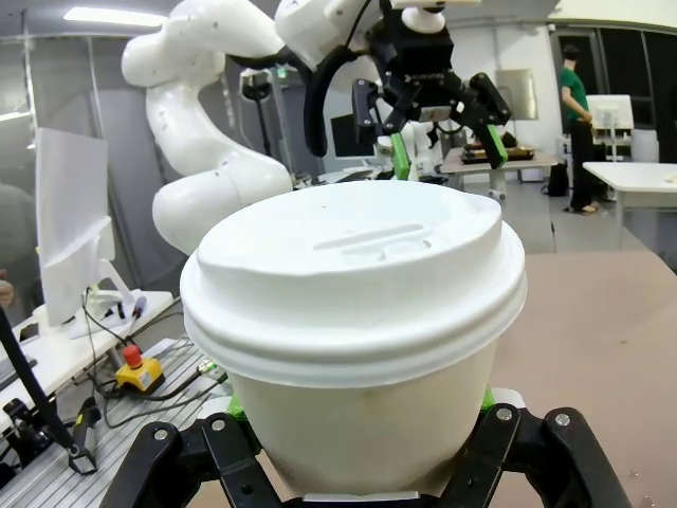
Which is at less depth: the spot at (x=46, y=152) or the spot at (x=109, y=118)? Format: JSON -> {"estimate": "spot at (x=46, y=152)"}
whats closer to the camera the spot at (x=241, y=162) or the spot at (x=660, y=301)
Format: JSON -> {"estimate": "spot at (x=660, y=301)"}
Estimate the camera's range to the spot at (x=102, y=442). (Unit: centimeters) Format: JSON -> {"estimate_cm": 57.8}
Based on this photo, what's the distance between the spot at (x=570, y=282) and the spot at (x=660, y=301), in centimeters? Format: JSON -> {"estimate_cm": 16.4}
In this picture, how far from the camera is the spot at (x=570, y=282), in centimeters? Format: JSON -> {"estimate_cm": 55.7}
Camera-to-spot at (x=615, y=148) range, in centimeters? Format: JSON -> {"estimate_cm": 364.4}
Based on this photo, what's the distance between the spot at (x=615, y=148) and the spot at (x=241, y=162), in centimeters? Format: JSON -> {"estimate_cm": 477.0}
